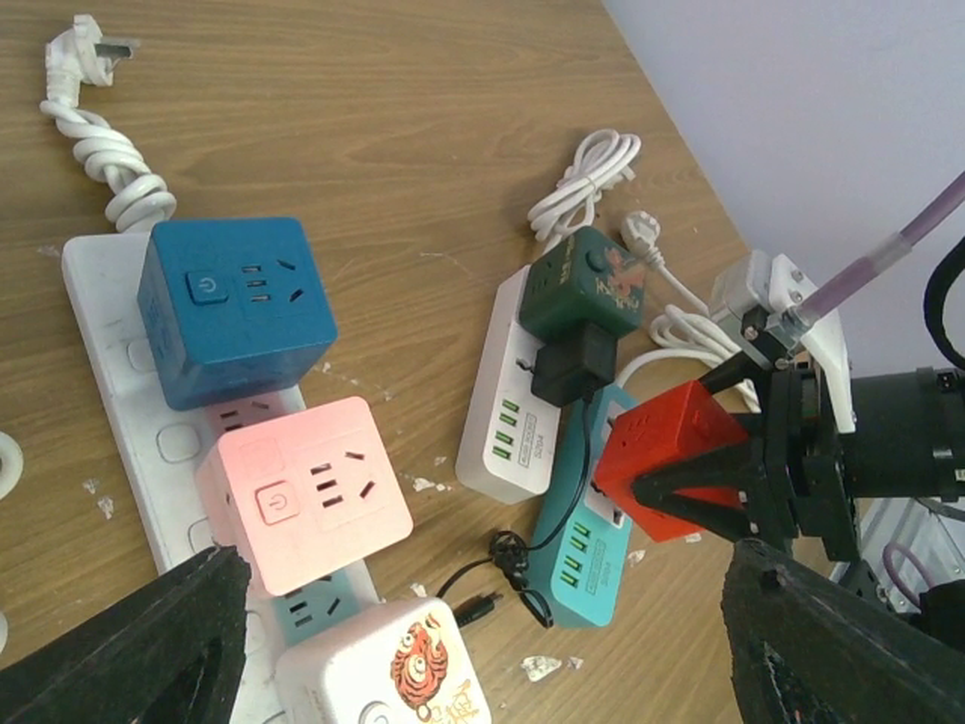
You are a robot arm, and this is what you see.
Q1. Under the rule 'ignore the blue cube at 235,312 unless it is the nearer of it and the green cube at 588,279 to the lens', is the blue cube at 235,312 ignored?
A1. no

Q2. Which sideways nudge to the blue cube at 235,312 is the risky one with the teal power strip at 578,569 nearby, right or left from the camera's view?
A2. right

Q3. Between the claim that the teal power strip is further left than the blue cube at 235,312 and the claim that the blue cube at 235,312 is further left than the teal power strip, which is correct, the first claim or the second claim?
A3. the second claim

